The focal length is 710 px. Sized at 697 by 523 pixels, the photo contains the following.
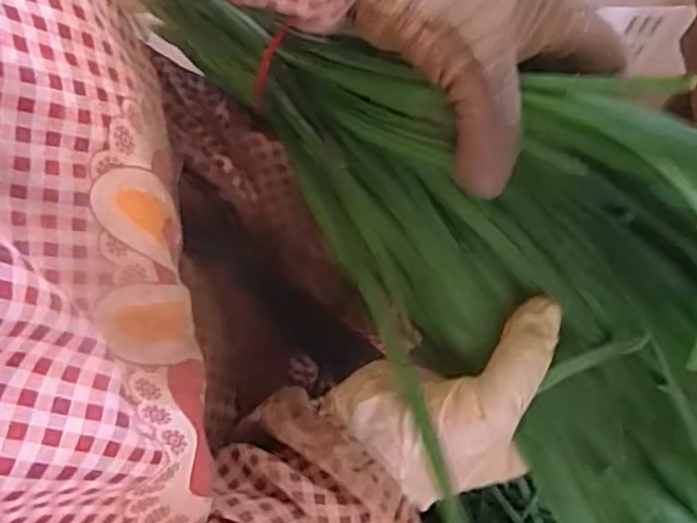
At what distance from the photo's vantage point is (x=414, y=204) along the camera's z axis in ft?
1.085

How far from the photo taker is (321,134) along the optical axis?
0.357 metres

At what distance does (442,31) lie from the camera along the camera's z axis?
0.271 metres

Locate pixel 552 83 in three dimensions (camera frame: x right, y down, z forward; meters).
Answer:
(0.084, -0.071, 0.285)

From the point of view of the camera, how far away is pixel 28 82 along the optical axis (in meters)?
0.205

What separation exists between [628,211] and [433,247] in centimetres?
9.4

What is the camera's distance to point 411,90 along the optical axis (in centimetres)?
31.7

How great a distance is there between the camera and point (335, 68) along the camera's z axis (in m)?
0.343

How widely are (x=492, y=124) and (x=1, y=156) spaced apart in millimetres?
171

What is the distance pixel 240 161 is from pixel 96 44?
0.570ft

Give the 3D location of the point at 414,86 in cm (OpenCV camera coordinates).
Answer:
(3.0, -7.6, 31.5)

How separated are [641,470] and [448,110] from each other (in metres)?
0.172

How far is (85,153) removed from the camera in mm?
226

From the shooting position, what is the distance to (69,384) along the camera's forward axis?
19.5cm

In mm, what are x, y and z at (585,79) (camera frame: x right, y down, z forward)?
(95, -72, 279)

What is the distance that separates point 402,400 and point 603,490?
0.094m

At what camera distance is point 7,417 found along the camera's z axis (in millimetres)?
181
